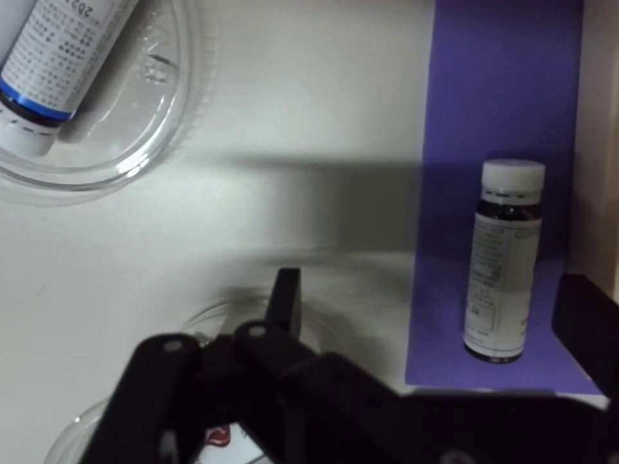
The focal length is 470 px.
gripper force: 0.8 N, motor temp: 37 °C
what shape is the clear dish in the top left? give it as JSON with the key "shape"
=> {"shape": "round"}
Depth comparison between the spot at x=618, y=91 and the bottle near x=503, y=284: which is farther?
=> The bottle near x=503, y=284.
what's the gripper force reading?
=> 0.8 N
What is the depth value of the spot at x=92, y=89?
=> 7.4 inches.
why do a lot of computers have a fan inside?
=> It moves air over the hot parts so they don't overheat.
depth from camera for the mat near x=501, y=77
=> 6.8 inches.
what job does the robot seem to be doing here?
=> probably picking up or sorting small bottles
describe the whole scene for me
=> A black gripper is over a pale work surface, with a purple strip along the right side. A small dark bottle with a white cap and pale label lies on the strip, and a similar one with a blue band is in a clear dish at top left. Another clear container is partly hidden behind the gripper at the bottom.
